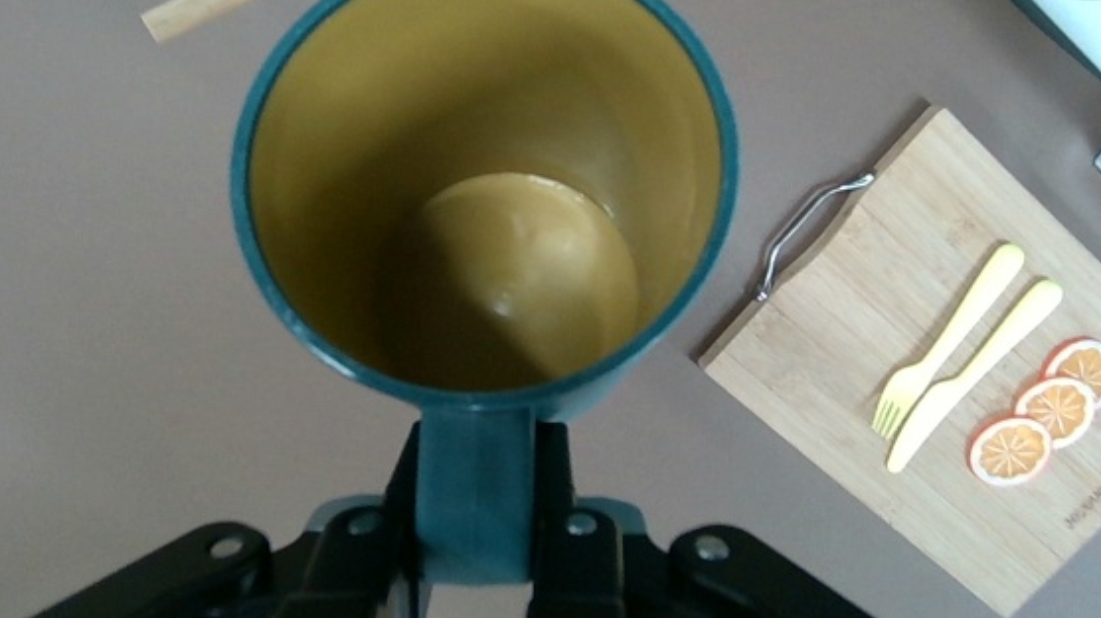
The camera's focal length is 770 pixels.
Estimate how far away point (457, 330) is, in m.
0.189
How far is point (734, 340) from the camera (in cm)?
52.4
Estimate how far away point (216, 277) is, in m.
0.507
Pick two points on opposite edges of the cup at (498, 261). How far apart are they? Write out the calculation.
Physical span ~ 7.2 cm
Edges: (243, 111), (646, 349)
Span in pixels = sqrt((646 - 243)**2 + (349 - 111)**2) = 468 px
